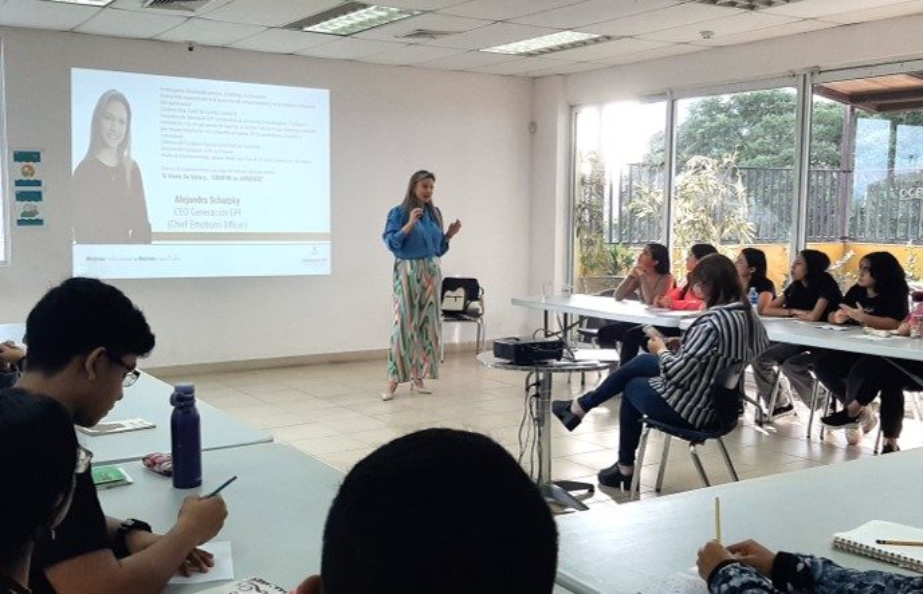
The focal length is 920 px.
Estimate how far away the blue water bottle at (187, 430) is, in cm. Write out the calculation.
Endpoints: (184, 384), (187, 489)
Real size ≈ 24.5 cm
Size in pixels = √((187 - 184)² + (489 - 384)²) = 105 px
Distance = focal length × real size / size in pixels = 920 × 24.5 / 105 = 214.7 cm
